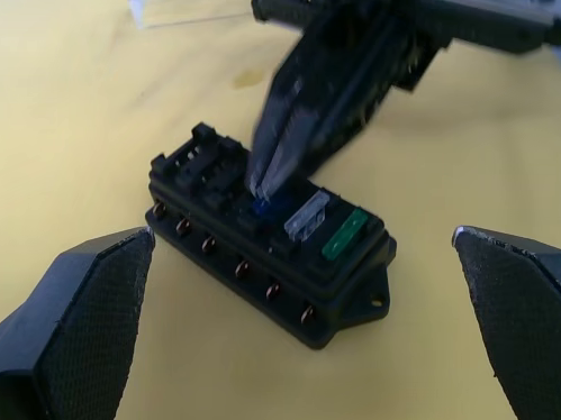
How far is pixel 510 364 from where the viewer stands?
0.08 metres

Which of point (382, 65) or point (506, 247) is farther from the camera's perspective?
point (382, 65)

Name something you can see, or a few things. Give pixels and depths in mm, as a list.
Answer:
- black slotted fuse box (272, 245): 150 mm
- small blue fuse (263, 208): 158 mm

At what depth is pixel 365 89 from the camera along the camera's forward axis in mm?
146

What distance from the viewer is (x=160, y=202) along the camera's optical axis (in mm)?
187

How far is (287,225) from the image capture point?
0.491 feet

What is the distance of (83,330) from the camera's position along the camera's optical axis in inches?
2.60

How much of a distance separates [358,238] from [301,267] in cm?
2.1

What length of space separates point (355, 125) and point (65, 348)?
11.7 cm

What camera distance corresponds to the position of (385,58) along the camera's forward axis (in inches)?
5.85

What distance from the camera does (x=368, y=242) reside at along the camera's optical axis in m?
0.15

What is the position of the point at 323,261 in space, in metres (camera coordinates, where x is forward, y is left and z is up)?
(0.145, -0.014, -0.017)

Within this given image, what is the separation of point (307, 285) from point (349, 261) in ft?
0.05

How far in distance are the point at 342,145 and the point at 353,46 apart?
34 millimetres

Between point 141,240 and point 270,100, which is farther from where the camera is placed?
point 270,100

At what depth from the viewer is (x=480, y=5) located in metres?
0.15

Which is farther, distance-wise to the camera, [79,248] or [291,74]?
[291,74]

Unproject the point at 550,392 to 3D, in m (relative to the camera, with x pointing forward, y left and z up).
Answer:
(0.071, -0.043, -0.029)
